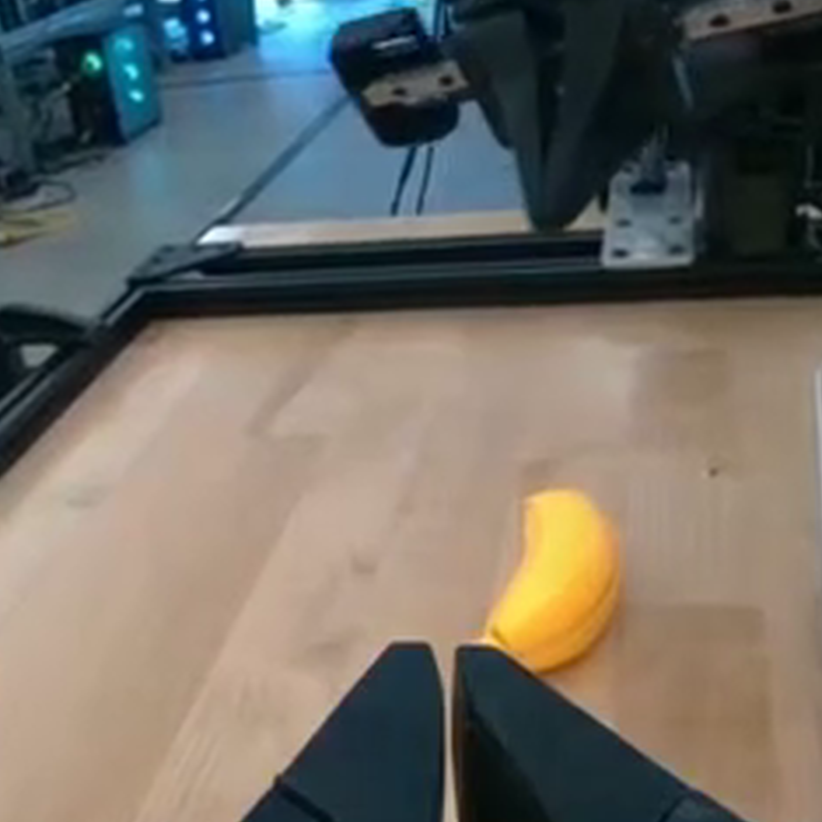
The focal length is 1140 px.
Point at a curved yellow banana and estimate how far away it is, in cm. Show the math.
Location: (561, 596)
Endpoints: (519, 569), (616, 600)
Size in pixels = √((616 − 519)² + (600 − 569)²) = 102 px
True size ≈ 3.4 cm
Depth = focal length × true size / size in pixels = 1140 × 3.4 / 102 = 38.0 cm
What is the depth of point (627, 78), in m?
0.380
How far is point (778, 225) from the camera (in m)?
0.607
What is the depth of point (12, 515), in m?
0.520
